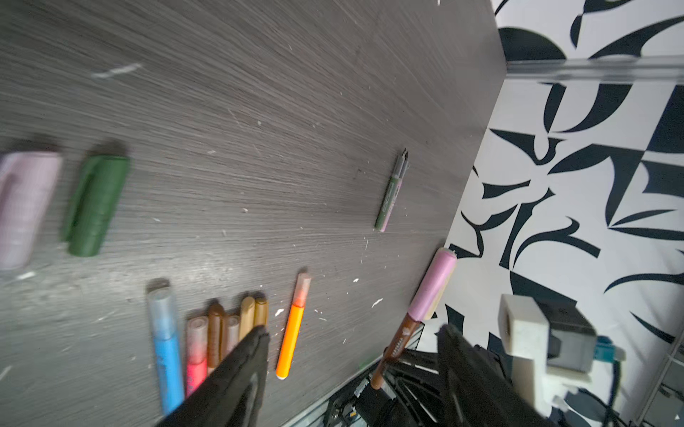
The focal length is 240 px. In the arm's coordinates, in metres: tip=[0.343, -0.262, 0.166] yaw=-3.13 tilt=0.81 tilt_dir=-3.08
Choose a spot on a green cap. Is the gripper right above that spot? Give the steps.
Green cap: pixel (105, 169)
Going straight down, the gripper lands at: (206, 214)
Offset right in the image ≈ -0.045 m
Offset up in the image ≈ 0.046 m
Image right, in the arm's axes = (cos(yaw), sin(yaw)) = (cos(-3.13), sin(-3.13)) = (-1.000, -0.012)
Image up, in the arm's axes = (-sin(yaw), cos(yaw)) = (0.012, -1.000)
Move = offset right × image right + offset up × image up = -0.045 × (-1.000, -0.012) + 0.046 × (0.012, -1.000) = (0.046, -0.045) m
Target = tip + move = (0.343, -0.262) + (0.046, -0.045) = (0.389, -0.307) m
Distance to move = √(0.046² + (-0.045)²) = 0.064 m
Lined up (within 0.02 m)? 0.064 ≥ 0.02, so no
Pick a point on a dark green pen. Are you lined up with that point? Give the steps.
Dark green pen: pixel (402, 161)
Going straight down, the gripper lands at: (206, 214)
Offset right in the image ≈ 0.265 m
Offset up in the image ≈ -0.009 m, ignoring height (the point only appears above the landing spot because of the viewpoint)
Image right, in the arm's axes = (cos(yaw), sin(yaw)) = (cos(-3.13), sin(-3.13)) = (-1.000, -0.012)
Image up, in the arm's axes = (-sin(yaw), cos(yaw)) = (0.012, -1.000)
Move = offset right × image right + offset up × image up = 0.265 × (-1.000, -0.012) + (-0.009) × (0.012, -1.000) = (-0.265, 0.006) m
Target = tip + move = (0.343, -0.262) + (-0.265, 0.006) = (0.078, -0.256) m
Distance to move = √((-0.265)² + 0.006²) = 0.265 m
Lined up (within 0.02 m)? 0.265 ≥ 0.02, so no
